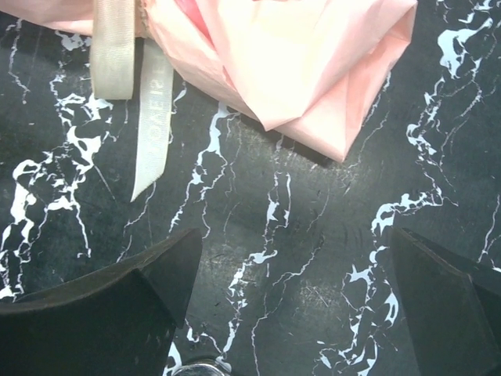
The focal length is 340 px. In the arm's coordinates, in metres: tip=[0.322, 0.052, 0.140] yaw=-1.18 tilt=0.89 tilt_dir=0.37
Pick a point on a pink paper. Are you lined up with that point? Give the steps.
Pink paper: at (293, 59)
Going straight down, the gripper lands at: (292, 217)
Gap right in the picture ≈ 0.001 m
Gap up in the picture ≈ 0.099 m
Picture right, in the arm's axes = (cos(yaw), sin(yaw)) = (cos(-1.18), sin(-1.18)) = (0.381, -0.925)
Picture up, in the arm's axes = (-sin(yaw), cos(yaw)) = (0.925, 0.381)
Move = gap right × picture right + gap up × picture up = 0.001 × (0.381, -0.925) + 0.099 × (0.925, 0.381) = (0.092, 0.037) m
Target = tip + move = (0.322, 0.052) + (0.092, 0.037) = (0.414, 0.089) m
Distance to move = √(0.092² + 0.037²) = 0.099 m
Lined up (within 0.02 m)? 0.099 ≥ 0.02, so no
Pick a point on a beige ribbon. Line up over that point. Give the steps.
Beige ribbon: at (113, 38)
Going straight down, the gripper lands at: (292, 217)
Gap right in the picture ≈ -0.117 m
Gap up in the picture ≈ 0.122 m
Picture right, in the arm's axes = (cos(yaw), sin(yaw)) = (cos(-1.18), sin(-1.18)) = (0.381, -0.925)
Picture up, in the arm's axes = (-sin(yaw), cos(yaw)) = (0.925, 0.381)
Move = gap right × picture right + gap up × picture up = -0.117 × (0.381, -0.925) + 0.122 × (0.925, 0.381) = (0.068, 0.155) m
Target = tip + move = (0.322, 0.052) + (0.068, 0.155) = (0.390, 0.207) m
Distance to move = √(0.068² + 0.155²) = 0.169 m
Already lined up (within 0.02 m)? 0.169 ≥ 0.02, so no
